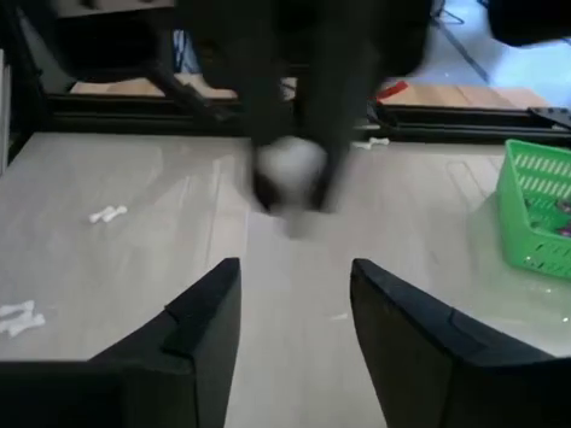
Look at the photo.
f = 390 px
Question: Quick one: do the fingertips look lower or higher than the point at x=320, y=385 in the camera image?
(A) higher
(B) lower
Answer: A

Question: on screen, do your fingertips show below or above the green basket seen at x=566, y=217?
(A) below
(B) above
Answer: A

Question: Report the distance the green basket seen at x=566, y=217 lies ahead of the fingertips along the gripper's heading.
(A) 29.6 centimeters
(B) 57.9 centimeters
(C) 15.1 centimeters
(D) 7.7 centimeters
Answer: A

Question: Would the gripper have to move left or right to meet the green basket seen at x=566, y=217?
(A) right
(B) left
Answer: A

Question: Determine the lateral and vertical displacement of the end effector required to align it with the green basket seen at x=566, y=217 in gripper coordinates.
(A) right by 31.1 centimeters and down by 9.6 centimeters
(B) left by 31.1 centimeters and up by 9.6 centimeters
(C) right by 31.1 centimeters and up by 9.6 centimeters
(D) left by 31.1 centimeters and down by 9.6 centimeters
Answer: A

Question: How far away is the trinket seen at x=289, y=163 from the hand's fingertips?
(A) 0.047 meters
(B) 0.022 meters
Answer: A

